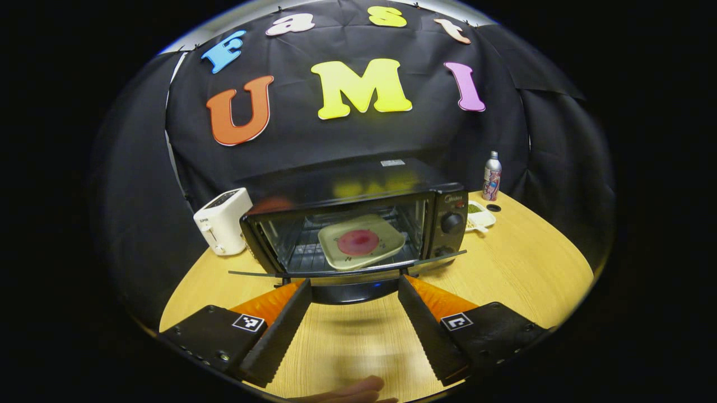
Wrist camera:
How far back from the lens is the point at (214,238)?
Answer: Around 36.8 cm.
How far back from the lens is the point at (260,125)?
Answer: Around 52.1 cm.
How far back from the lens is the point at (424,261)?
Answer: Around 26.1 cm.
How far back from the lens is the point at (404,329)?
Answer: Around 20.0 cm.
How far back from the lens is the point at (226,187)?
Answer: Around 59.1 cm.
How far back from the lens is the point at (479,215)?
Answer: Around 40.8 cm.
